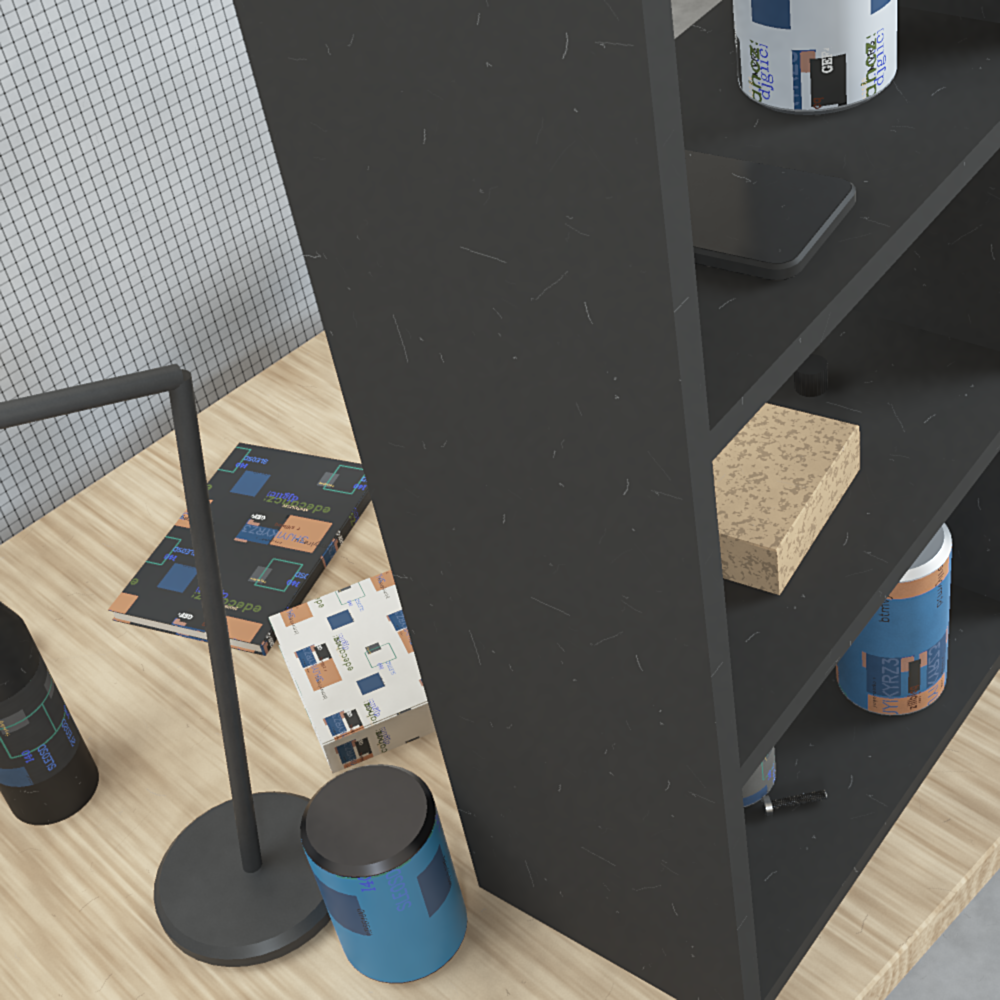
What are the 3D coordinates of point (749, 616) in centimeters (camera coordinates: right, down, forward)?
(12.2, 5.7, 79.9)

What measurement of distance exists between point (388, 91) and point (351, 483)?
0.679 metres

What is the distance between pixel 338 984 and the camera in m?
0.926

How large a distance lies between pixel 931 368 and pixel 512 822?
0.343 meters

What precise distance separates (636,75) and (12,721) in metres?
0.646

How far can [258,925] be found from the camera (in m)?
0.943

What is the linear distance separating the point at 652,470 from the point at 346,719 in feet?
1.556

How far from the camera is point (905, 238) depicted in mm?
688

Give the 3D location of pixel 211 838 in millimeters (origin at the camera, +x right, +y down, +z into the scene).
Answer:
(-176, 206, 995)

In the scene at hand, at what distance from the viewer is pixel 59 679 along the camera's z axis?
114.4 cm

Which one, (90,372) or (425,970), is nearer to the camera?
(425,970)

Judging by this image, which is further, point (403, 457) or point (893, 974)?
point (893, 974)

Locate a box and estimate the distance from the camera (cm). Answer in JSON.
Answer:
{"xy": [779, 491], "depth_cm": 81.6}

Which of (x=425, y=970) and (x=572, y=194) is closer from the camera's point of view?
(x=572, y=194)

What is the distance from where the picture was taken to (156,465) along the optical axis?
51.47 inches

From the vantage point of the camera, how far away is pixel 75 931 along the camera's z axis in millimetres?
981

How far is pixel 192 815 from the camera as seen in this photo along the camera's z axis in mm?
1034

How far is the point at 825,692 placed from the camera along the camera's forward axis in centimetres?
101.0

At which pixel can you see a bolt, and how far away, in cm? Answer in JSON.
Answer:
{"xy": [791, 801], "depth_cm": 94.5}
